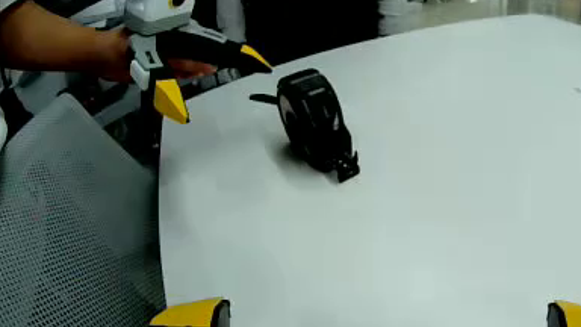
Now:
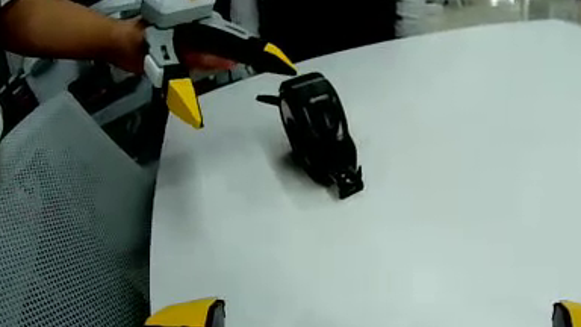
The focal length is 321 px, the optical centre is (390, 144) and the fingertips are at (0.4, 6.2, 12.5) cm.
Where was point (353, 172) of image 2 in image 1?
[350, 157]
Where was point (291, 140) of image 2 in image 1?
[288, 132]
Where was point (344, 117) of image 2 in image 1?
[339, 108]
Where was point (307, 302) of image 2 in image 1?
[308, 296]
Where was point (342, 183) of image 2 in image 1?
[340, 168]
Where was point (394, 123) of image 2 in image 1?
[384, 115]
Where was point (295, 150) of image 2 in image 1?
[293, 142]
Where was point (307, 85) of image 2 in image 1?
[305, 80]
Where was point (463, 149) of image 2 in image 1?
[451, 136]
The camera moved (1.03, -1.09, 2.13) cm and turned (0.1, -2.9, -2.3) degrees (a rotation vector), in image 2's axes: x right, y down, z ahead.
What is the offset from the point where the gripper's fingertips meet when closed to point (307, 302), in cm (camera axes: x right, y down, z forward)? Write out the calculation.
In image 1: (308, 296)
Lens distortion: too large to triangulate
Depth by eye ≈ 17.9 cm
Right of the camera ≈ -5.2 cm
Down from the camera ≈ 9.8 cm
From the fingertips = (right, down, depth) - fingertips = (-5.2, 9.8, 17.9) - (0.4, 6.2, 12.5) = (-5.6, 3.6, 5.4) cm
Between the fingers? no
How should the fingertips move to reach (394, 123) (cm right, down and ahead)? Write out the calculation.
In image 1: (384, 115)
Lens distortion: small
With the camera's turn undone = (384, 115) rotated by (-0.1, 2.9, 2.3) degrees = (401, 116)
Shift in x = 401 - 394 = 7 px, too small to triangulate
Depth by eye ≈ 37.7 cm
Right of the camera = (x - centre x) * depth / focal length = (394 - 390) * 37.7 / 321 = 0.5 cm
Down from the camera = (y - centre y) * depth / focal length = (123 - 144) * 37.7 / 321 = -2.5 cm
From the fingertips = (right, down, depth) - fingertips = (0.5, -2.5, 37.7) - (0.4, 6.2, 12.5) = (0.1, -8.7, 25.2) cm
Between the fingers? no
